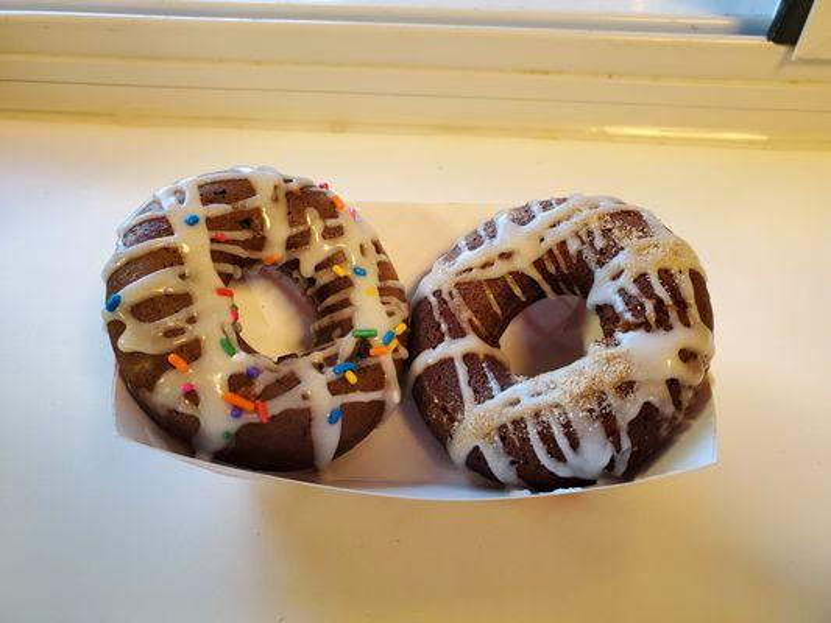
(1) I'd like the distance from the camera to the cinnamon sugar donut near (588, 388). Measure in inches. Write numbers in words.
Solution: thirteen inches
(2) What is the depth value of pixel (713, 105)? Measure in inches. Write numbers in words.
Solution: seventeen inches
(3) Depth reading at the white paper liner? Measure in inches. Write numbers in words.
Solution: fourteen inches
(4) What depth does the camera see the cake donut near (206, 326) at? Measure in inches. Write numbers in words.
Solution: thirteen inches
(5) Is pixel (225, 221) less than 30 inches from the camera?
Solution: yes
(6) Estimate the distance that separates the cinnamon sugar donut near (588, 388) and the white paper liner near (407, 432). Measure in inches. Write numbers in words.
Solution: two inches
